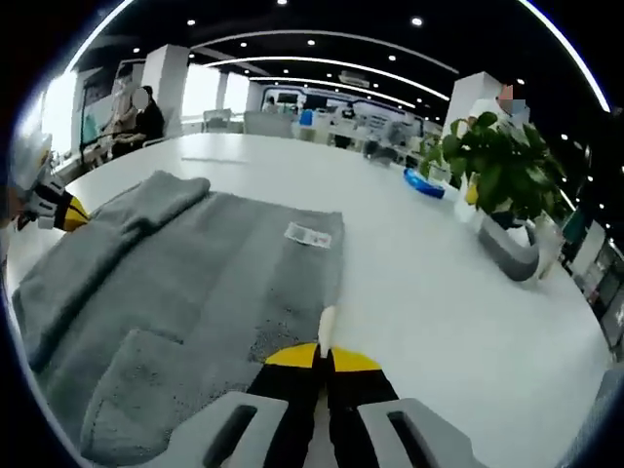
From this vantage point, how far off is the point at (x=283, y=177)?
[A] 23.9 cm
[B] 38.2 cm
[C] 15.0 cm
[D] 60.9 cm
B
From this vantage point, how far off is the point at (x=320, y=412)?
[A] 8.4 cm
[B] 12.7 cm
A
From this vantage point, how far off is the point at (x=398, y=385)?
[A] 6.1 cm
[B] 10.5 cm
B
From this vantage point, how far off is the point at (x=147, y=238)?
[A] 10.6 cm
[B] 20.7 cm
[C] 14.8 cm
C
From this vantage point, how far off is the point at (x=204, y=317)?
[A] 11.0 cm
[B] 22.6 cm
A
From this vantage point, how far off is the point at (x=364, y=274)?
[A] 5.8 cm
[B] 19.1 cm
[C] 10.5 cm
B
